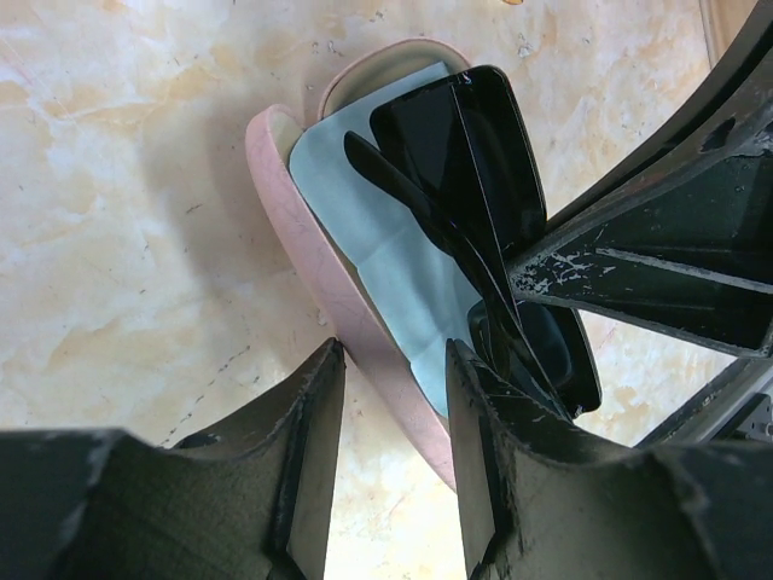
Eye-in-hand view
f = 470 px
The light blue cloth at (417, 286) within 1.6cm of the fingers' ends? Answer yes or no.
No
